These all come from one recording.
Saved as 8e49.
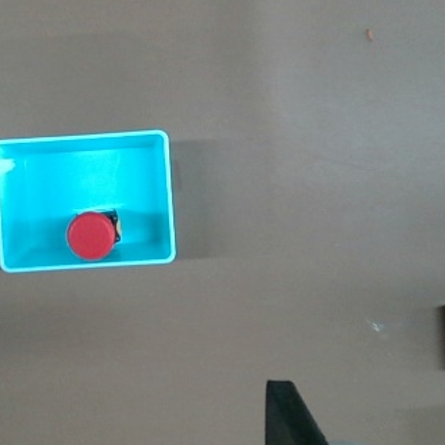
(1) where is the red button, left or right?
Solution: left
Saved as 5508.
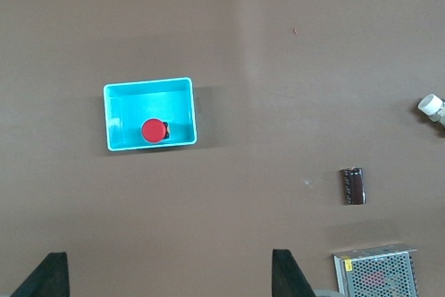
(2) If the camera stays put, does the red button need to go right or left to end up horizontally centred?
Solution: right
